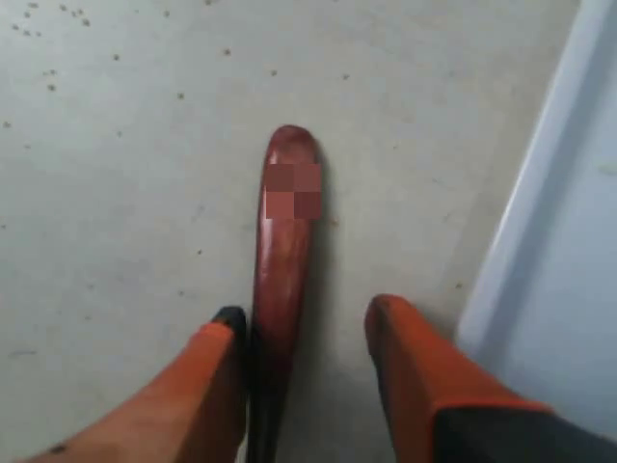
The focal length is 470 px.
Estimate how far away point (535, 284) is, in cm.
12.2
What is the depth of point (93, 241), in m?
0.126
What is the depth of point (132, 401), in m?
0.077
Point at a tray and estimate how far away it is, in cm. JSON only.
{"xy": [545, 217], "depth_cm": 12.0}
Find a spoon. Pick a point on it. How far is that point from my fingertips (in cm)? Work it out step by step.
Where the fingertips would meet: at (313, 345), depth ≈ 12.0 cm
Spoon: at (286, 246), depth ≈ 11.0 cm
Forward = object depth − fingertip depth = 11.0 − 12.0 = -1.0 cm
Right of the fingertips ≈ -0.6 cm
Down from the fingertips ≈ -2.6 cm
Straight-line distance = √(forward² + right² + down²) = √((-1.0)² + (-0.6)² + (-2.6)²) = 2.8 cm
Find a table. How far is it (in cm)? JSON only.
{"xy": [117, 145], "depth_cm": 12.5}
